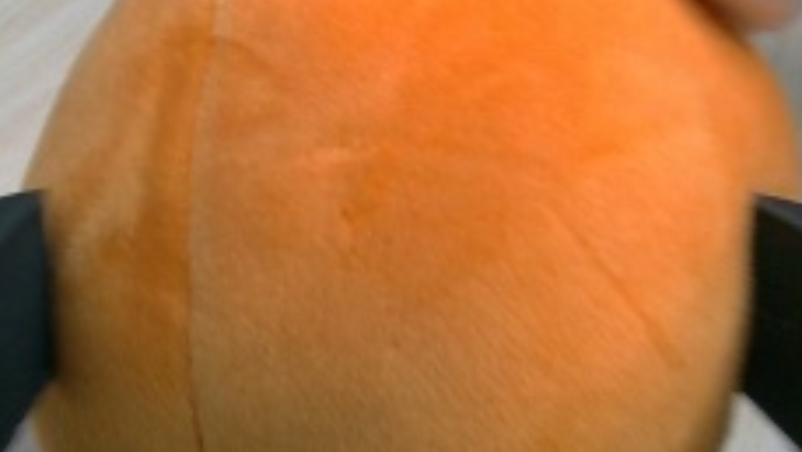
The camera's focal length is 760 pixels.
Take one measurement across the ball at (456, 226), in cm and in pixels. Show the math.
Physical size ≈ 7.5 cm
Endpoints: (50, 226), (747, 226)
Size in pixels = 747 - 50 = 697 px
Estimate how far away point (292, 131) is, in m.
0.072
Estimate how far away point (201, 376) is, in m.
0.071
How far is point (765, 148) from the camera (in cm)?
8.9
